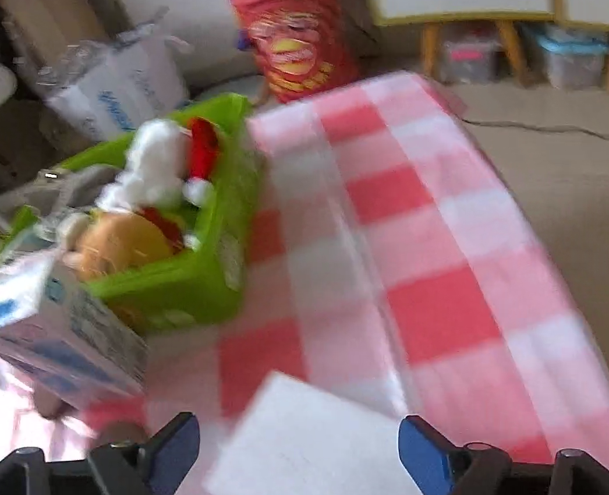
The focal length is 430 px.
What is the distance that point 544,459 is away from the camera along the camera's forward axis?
0.163 metres

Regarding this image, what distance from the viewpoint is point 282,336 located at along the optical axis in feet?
0.849

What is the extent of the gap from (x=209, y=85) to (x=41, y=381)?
1.316m

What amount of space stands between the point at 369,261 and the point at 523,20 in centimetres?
90.0

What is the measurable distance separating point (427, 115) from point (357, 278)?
0.626ft

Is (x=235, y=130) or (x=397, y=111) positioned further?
(x=397, y=111)

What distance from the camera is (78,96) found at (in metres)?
1.006

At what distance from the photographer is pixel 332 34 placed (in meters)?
0.980

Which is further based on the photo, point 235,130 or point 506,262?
point 235,130

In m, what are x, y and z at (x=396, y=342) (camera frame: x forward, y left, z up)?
(0.232, -0.051, -0.052)

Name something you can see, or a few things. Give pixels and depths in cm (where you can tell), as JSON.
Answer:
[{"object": "basket", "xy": [188, 290], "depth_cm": 25.3}, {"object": "white foam block", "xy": [324, 459]}]

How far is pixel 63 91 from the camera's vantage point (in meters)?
1.004

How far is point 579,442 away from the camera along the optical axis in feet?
0.529

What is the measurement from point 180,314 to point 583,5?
3.098ft

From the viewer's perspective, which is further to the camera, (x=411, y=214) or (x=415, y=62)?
(x=415, y=62)

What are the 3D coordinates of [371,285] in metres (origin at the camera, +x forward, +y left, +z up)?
(0.264, -0.041, -0.023)

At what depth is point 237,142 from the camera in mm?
316

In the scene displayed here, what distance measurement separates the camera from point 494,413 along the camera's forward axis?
0.187 m
